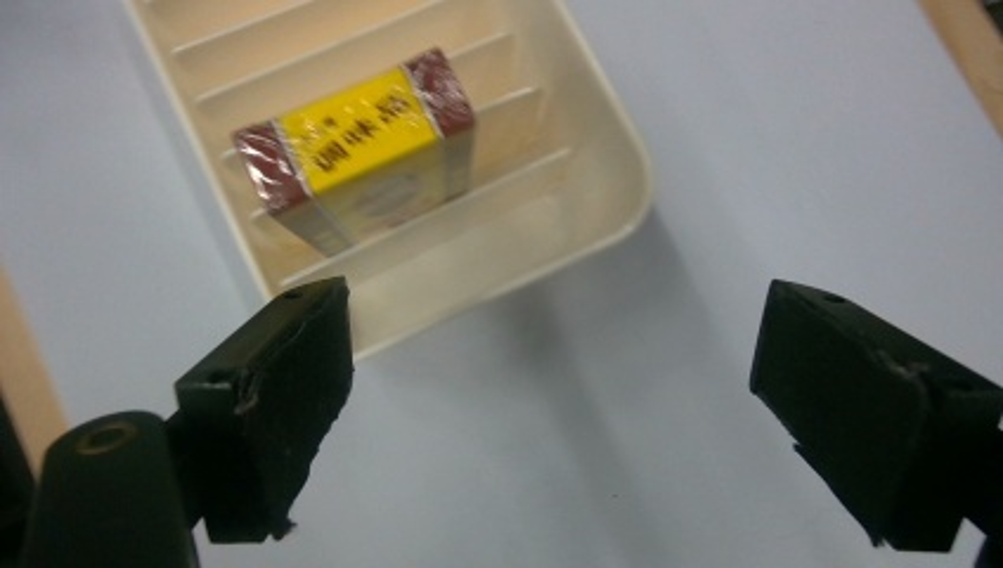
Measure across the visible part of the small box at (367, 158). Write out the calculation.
Actual size ≈ 5.7 cm
Edge pixels: (263, 202), (473, 114)
Apparent size = √((473 − 263)² + (202 − 114)²) = 228 px
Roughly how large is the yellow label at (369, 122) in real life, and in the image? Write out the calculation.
Actual size ≈ 3.3 cm
Edge pixels: (297, 156), (417, 101)
Apparent size = √((417 − 297)² + (156 − 101)²) = 132 px
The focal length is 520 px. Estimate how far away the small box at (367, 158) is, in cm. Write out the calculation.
Distance from the camera = focal length × actual size / apparent size = 520 × 5.7 / 228 = 13.0 cm
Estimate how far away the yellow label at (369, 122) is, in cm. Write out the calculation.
Distance from the camera = focal length × actual size / apparent size = 520 × 3.3 / 132 = 13.0 cm
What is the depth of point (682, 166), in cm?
27.1
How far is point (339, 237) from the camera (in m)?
0.177
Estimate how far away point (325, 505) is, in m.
0.238
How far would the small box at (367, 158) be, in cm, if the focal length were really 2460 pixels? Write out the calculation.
Distance from the camera = focal length × actual size / apparent size = 2460 × 5.7 / 228 = 61.5 cm
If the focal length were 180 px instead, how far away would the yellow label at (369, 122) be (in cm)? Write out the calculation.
Distance from the camera = focal length × actual size / apparent size = 180 × 3.3 / 132 = 4.5 cm
